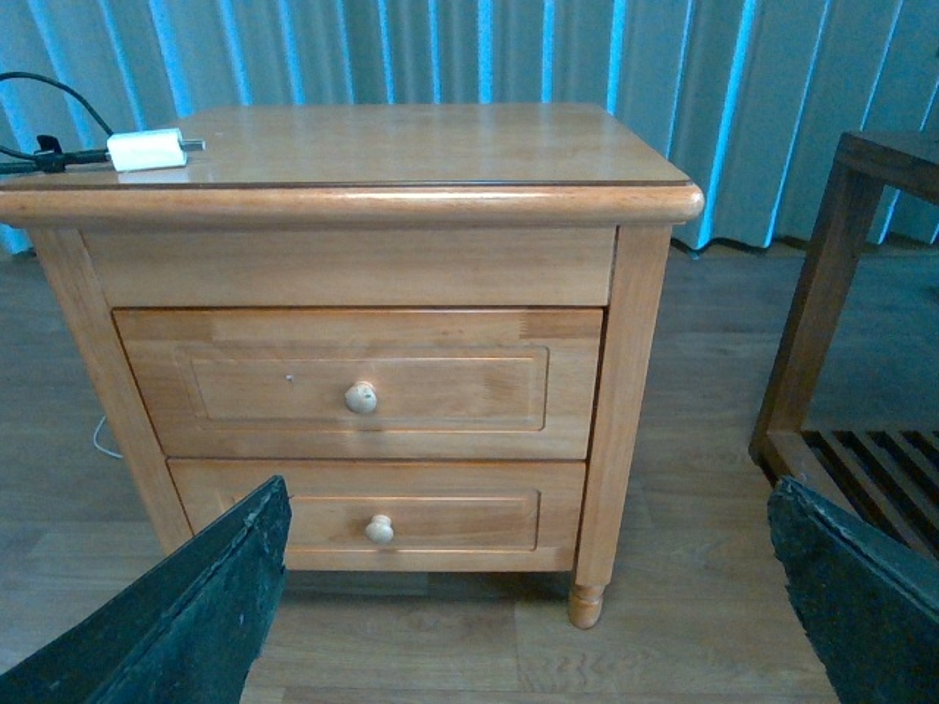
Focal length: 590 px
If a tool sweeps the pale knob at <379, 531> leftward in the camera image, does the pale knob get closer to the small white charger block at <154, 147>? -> yes
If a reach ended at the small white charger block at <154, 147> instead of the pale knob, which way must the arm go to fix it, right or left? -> right
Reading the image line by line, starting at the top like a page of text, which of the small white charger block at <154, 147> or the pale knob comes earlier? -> the small white charger block
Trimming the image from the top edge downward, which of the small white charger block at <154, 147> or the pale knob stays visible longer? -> the pale knob
